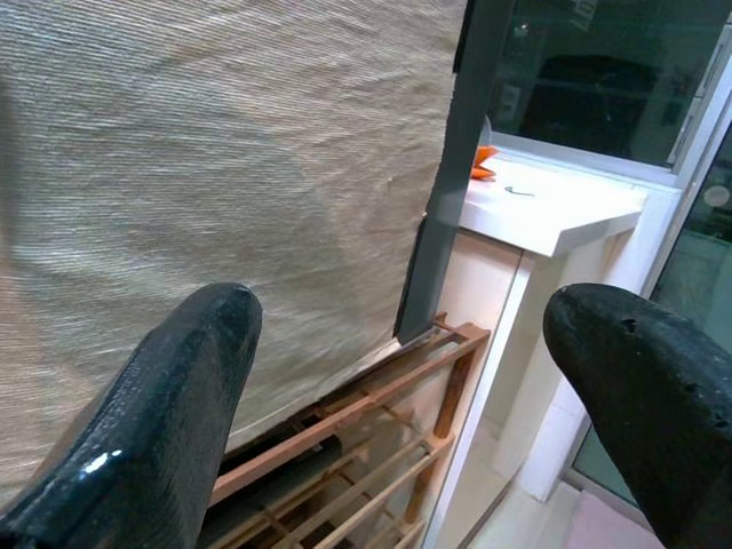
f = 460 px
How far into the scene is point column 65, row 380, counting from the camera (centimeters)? around 21 centimeters
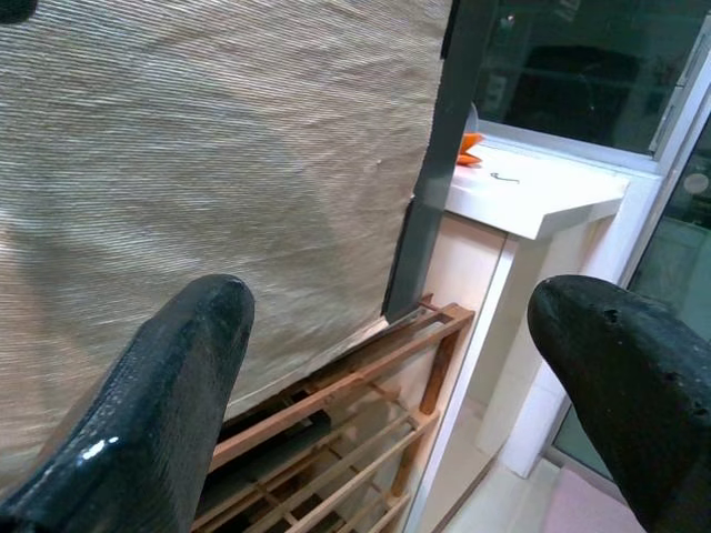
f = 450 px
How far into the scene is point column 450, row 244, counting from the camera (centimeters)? around 63 centimeters
